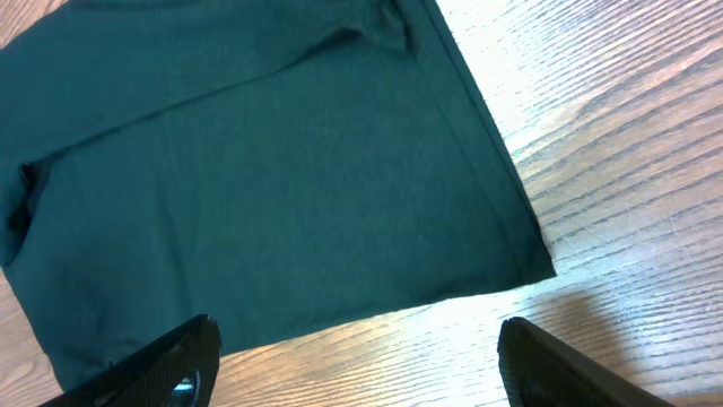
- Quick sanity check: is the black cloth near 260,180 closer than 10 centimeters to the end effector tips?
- no
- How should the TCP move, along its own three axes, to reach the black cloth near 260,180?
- left: 7.6 centimeters, down: 3.0 centimeters and forward: 18.9 centimeters
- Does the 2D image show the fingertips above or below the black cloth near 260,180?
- below
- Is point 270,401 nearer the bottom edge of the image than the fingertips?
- yes
